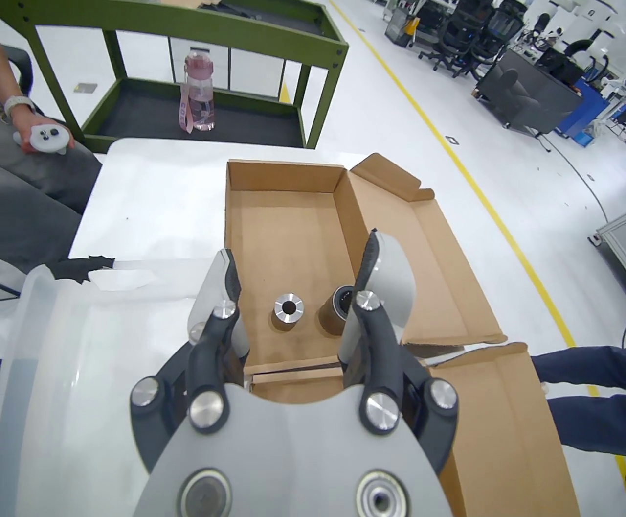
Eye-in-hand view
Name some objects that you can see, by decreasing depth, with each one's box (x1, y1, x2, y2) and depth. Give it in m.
- black office chair: [418, 0, 492, 71], 2.623 m
- black office chair: [453, 1, 526, 81], 2.400 m
- green metal cart: [0, 0, 348, 153], 0.880 m
- pink water bottle: [179, 50, 215, 133], 0.738 m
- open cardboard box: [225, 154, 506, 374], 0.420 m
- silver metal cylinder: [271, 293, 304, 331], 0.308 m
- silver metal cylinder: [318, 285, 353, 335], 0.296 m
- open cardboard box: [251, 343, 580, 517], 0.279 m

